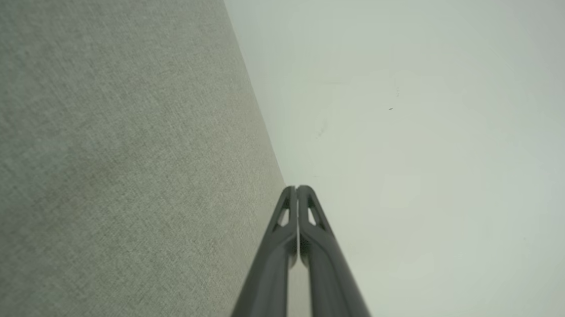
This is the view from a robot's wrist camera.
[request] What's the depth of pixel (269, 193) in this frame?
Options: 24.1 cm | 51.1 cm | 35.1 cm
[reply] 35.1 cm
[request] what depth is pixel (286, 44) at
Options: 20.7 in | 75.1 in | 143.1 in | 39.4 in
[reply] 20.7 in
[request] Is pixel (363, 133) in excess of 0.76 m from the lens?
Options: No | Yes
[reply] No
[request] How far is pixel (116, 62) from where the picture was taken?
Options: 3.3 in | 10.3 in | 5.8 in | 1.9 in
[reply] 5.8 in
